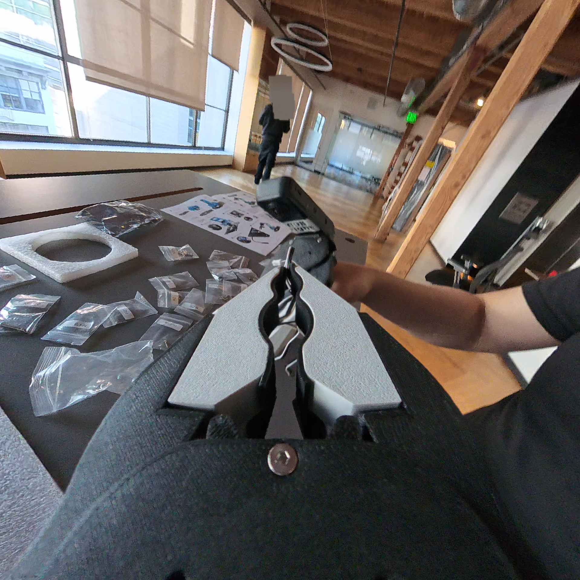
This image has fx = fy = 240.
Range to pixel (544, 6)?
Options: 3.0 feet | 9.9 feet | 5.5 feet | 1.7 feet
5.5 feet
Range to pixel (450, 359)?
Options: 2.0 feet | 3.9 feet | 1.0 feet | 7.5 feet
7.5 feet
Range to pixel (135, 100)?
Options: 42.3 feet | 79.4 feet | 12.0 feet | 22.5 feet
12.0 feet
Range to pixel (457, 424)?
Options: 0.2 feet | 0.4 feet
0.2 feet
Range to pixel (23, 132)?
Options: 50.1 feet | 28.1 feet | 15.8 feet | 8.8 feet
8.8 feet
